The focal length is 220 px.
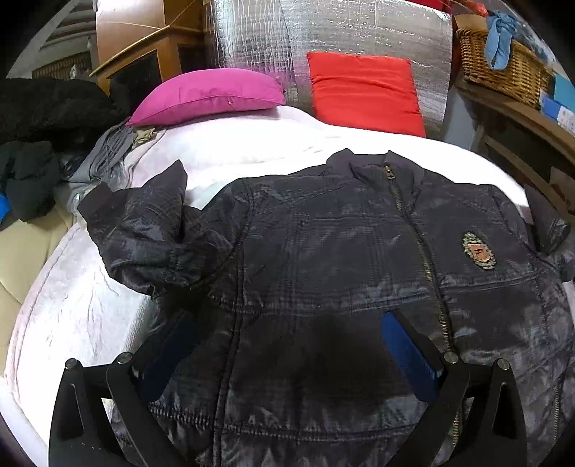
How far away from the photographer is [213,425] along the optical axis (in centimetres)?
10.5

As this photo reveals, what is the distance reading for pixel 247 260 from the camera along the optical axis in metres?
0.205

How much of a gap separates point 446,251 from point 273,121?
0.431 meters

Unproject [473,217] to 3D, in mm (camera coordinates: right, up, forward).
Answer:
(255, 40, 217)

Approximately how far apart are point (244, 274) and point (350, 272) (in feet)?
0.308

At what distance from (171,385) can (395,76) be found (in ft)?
3.144

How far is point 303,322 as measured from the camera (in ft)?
0.528

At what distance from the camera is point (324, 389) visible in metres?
0.121

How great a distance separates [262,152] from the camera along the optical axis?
437 mm

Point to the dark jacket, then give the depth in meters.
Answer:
(360, 269), 0.189 meters

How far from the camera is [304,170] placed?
323mm

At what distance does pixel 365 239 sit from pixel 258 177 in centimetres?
17.2

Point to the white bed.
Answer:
[90,305]

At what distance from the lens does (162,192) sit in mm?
224

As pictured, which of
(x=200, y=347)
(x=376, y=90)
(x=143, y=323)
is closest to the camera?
(x=200, y=347)

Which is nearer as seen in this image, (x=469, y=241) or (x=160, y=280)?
(x=160, y=280)

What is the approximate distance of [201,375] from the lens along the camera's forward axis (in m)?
0.129

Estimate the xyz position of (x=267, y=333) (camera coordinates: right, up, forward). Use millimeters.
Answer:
(-13, -64, 157)

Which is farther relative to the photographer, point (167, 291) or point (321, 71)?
point (321, 71)
